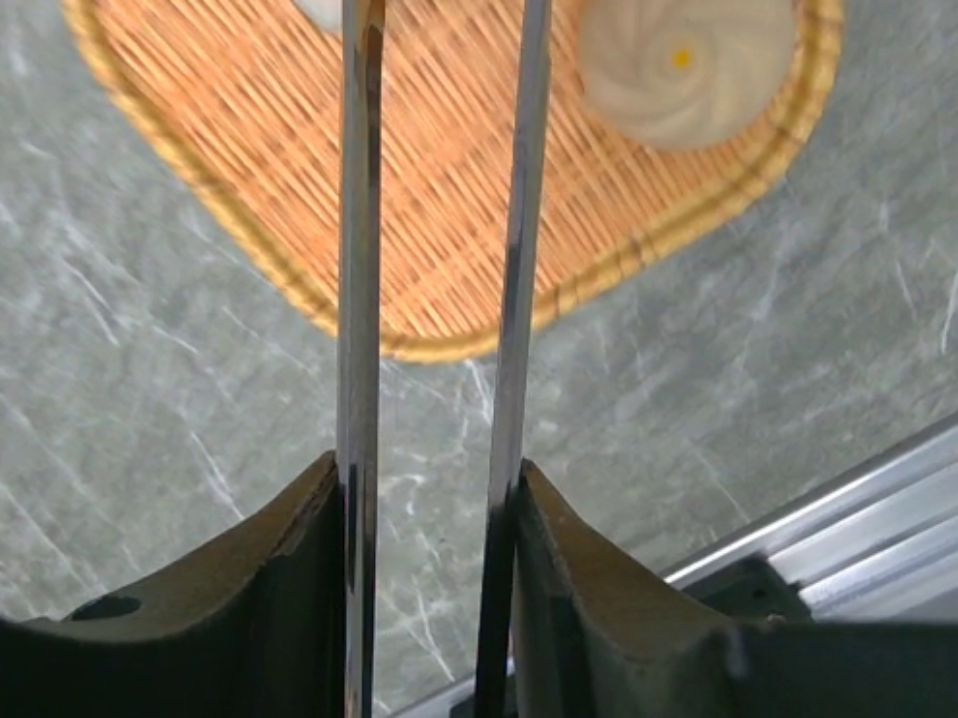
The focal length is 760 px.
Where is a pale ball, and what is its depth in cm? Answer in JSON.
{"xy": [689, 31], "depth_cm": 19.6}
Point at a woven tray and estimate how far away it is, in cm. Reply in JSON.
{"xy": [235, 144], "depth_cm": 24.9}
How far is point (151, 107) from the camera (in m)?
0.239
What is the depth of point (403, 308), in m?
0.278
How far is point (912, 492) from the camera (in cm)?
33.3
